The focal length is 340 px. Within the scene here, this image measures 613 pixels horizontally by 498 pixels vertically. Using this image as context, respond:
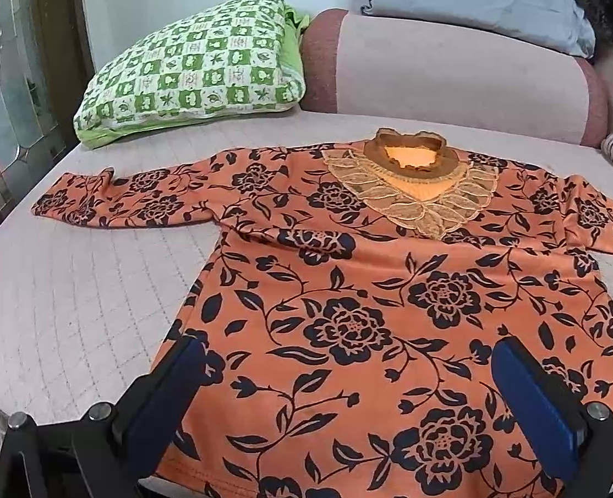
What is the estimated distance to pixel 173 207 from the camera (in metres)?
0.420

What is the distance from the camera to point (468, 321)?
0.287 meters

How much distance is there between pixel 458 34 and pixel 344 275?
0.629 meters

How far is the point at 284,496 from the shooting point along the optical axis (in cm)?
19.7

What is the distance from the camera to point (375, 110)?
0.694m

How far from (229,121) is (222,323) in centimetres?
48.5

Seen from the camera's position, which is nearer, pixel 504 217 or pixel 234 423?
pixel 234 423

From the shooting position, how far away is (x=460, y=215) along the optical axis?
407mm

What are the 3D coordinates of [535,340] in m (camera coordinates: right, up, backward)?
(0.214, -0.090, -0.258)

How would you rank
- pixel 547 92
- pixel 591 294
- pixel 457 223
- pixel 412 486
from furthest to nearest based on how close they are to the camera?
pixel 547 92
pixel 457 223
pixel 591 294
pixel 412 486

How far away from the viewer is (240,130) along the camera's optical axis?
0.620 metres

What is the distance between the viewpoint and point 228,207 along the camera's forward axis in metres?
0.408

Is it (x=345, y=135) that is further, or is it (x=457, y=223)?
(x=345, y=135)

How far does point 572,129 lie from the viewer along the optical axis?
0.593 meters

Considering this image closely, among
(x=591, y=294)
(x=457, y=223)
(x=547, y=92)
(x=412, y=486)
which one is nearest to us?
(x=412, y=486)

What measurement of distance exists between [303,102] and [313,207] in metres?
0.404

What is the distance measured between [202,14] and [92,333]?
27.68 inches

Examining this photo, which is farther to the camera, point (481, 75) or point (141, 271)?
point (481, 75)

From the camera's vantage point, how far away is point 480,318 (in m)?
0.287

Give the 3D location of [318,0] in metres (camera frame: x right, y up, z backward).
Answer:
(0.012, 0.641, -0.706)

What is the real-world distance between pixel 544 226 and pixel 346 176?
11.38 inches

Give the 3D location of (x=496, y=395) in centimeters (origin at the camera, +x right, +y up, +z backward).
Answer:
(15.3, -12.4, -22.8)

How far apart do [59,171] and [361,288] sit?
0.695 m
